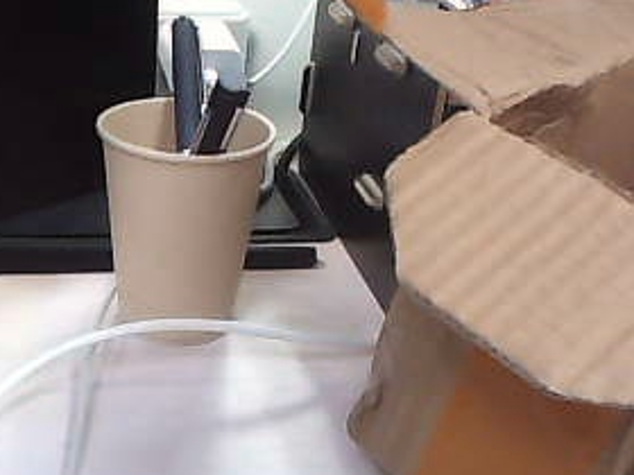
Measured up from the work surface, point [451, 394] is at 6.3 centimeters.
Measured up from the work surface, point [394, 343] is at 6.6 centimeters.
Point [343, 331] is 0.0 centimeters above the work surface.
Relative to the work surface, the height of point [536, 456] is 6.0 centimeters.
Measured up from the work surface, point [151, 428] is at 0.0 centimeters.
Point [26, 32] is 13.1 centimeters above the work surface.
